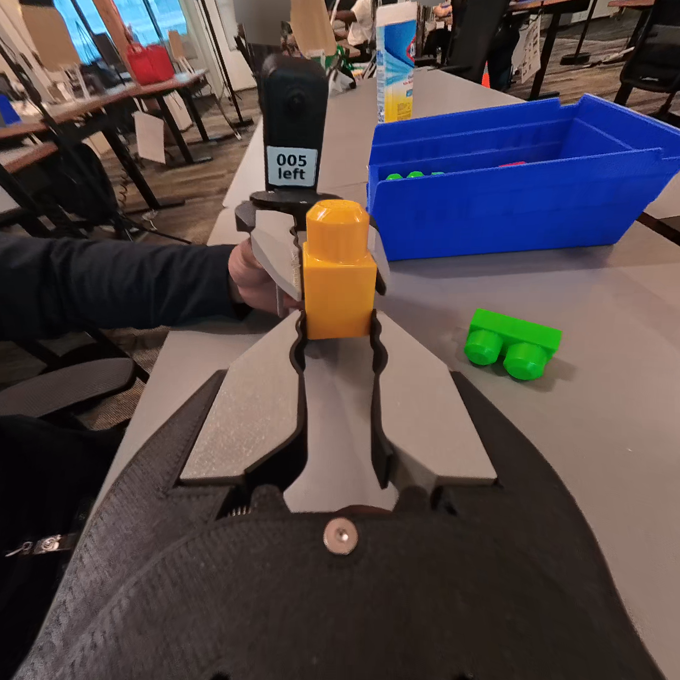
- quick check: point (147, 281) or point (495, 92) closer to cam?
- Between point (147, 281) and point (495, 92), the one that comes first in depth is point (147, 281).
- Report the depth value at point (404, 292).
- In this image, the depth of point (404, 292) is roughly 32.4 centimetres.
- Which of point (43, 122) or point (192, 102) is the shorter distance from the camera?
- Of point (43, 122) and point (192, 102), the lower depth value goes to point (43, 122).
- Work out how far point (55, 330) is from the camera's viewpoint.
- Point (55, 330) sits 35.1 centimetres from the camera.
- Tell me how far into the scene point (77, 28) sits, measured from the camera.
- Point (77, 28) lies at roughly 383.8 centimetres from the camera.
